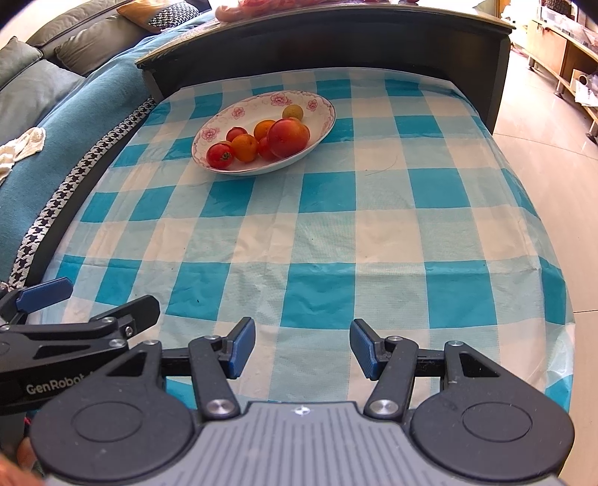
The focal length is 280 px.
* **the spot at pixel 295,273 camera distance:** 22.9 cm.
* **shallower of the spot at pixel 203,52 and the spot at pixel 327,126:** The spot at pixel 327,126.
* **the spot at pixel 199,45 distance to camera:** 32.9 cm.
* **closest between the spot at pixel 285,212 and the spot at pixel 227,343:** The spot at pixel 227,343.
